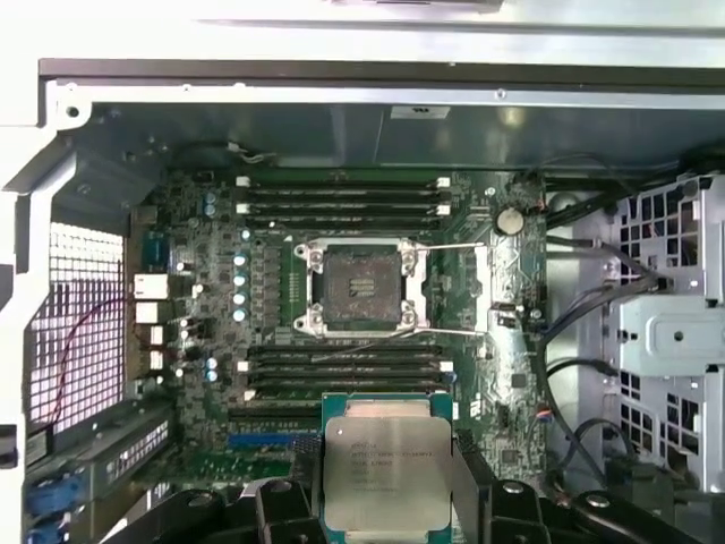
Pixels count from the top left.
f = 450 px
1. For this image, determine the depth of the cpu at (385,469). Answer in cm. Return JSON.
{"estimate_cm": 15.0}
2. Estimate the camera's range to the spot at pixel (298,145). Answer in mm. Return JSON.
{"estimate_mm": 289}
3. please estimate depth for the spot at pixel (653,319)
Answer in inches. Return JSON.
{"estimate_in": 10.5}
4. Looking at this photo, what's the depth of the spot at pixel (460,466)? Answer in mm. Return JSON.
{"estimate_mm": 137}
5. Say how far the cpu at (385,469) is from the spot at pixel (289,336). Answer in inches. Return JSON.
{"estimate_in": 8.0}
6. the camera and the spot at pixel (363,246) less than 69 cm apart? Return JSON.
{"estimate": true}
